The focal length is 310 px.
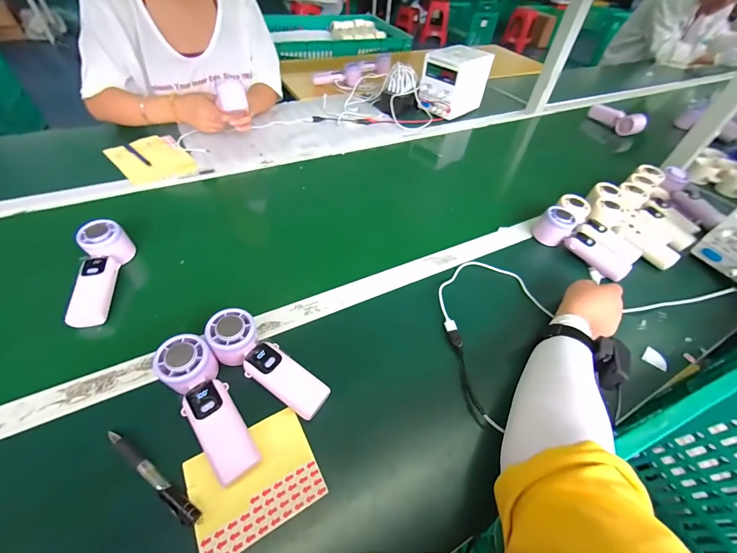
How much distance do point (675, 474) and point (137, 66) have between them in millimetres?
1397

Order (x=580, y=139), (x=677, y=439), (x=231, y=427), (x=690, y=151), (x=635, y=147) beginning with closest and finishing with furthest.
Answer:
(x=231, y=427) < (x=677, y=439) < (x=690, y=151) < (x=580, y=139) < (x=635, y=147)

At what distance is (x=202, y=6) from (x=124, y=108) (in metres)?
0.314

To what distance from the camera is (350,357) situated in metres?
0.481

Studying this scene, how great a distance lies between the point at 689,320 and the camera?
48.6 cm

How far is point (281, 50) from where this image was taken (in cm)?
125.7

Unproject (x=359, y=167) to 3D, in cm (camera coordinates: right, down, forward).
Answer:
(-2.5, -29.7, 85.3)

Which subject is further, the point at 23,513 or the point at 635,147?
the point at 635,147

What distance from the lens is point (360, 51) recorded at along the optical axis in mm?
1353

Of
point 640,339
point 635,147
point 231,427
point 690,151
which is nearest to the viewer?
point 231,427

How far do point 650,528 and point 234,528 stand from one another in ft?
1.072

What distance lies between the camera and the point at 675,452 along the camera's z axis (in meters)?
0.538

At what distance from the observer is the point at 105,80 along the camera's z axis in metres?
0.721

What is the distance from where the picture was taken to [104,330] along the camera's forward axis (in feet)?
1.444

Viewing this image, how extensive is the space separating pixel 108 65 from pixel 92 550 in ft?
3.002

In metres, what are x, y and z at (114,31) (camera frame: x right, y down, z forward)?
(-0.559, -0.541, 0.690)

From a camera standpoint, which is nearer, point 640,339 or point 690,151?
point 640,339

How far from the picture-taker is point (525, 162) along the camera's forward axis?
1237 millimetres

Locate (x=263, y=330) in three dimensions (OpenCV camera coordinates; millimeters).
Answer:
(-148, 75, 439)

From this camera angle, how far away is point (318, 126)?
855mm

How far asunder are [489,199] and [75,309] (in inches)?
50.34

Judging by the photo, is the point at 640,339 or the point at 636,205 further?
the point at 636,205

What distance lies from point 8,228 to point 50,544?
526 millimetres
